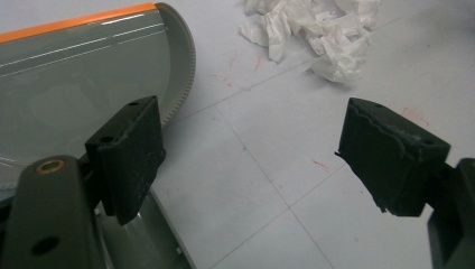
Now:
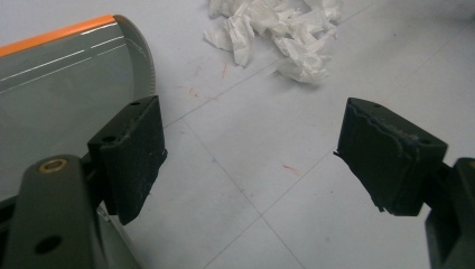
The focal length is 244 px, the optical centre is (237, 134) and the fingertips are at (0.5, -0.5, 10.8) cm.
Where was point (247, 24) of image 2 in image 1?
[284, 20]
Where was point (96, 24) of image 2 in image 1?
[133, 11]
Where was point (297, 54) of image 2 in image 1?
[333, 52]
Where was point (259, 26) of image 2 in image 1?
[295, 24]
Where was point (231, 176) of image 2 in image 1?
[260, 166]
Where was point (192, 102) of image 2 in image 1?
[225, 91]
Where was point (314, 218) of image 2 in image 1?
[342, 215]
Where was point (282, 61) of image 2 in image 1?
[316, 59]
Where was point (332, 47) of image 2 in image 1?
[365, 51]
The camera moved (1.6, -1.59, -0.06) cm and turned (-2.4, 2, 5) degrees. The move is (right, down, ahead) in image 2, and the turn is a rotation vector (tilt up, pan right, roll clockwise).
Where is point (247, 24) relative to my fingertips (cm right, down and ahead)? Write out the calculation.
Match in image 1: (284, 20)
Lens distortion: small
With the camera's turn undone = (284, 20) rotated by (2.4, -2, -5) degrees = (265, 5)
Shift in y = 5 − 24 = -19 px
Pixels from centre = 5 − 134 = -129 px
Depth = (focal length × move down − pixels from centre × move ahead) ÷ shift = (244 × (-1.59) − (-129) × (-0.06)) ÷ (-19) = (-387.96 − 7.74) ÷ (-19) = -395.7 ÷ (-19) = 20.8 cm
Right of the camera = (x − centre x) × depth ÷ focal length = (247 − 237) × 20.8 ÷ 244 = 0.9 cm
Down from the camera = (y − centre y) × depth ÷ focal length = (24 − 134) × 20.8 ÷ 244 = -9.4 cm
Offset = (right, down, depth) − fingertips = (0.9, -9.4, 20.8) − (0.5, -0.5, 10.8) = (0.4, -8.9, 10.0) cm
Between the fingers? no
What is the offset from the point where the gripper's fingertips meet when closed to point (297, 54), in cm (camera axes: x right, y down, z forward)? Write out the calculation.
Match in image 1: (333, 52)
Lens distortion: small
With the camera's turn undone = (333, 52) rotated by (2.4, -2, -5) degrees = (317, 34)
Shift in x = 317 − 297 = 20 px
Pixels from centre = 317 − 237 = 80 px
Depth = (focal length × move right − pixels from centre × move ahead) ÷ shift = (244 × 1.6 − 80 × (-0.06)) ÷ 20 = (390.4 − (-4.8)) ÷ 20 = 395.2 ÷ 20 = 19.8 cm
Right of the camera = (x − centre x) × depth ÷ focal length = (297 − 237) × 19.8 ÷ 244 = 4.9 cm
Down from the camera = (y − centre y) × depth ÷ focal length = (54 − 134) × 19.8 ÷ 244 = -6.5 cm
Offset = (right, down, depth) − fingertips = (4.9, -6.5, 19.8) − (0.5, -0.5, 10.8) = (4.4, -6.0, 9.0) cm
Between the fingers? no
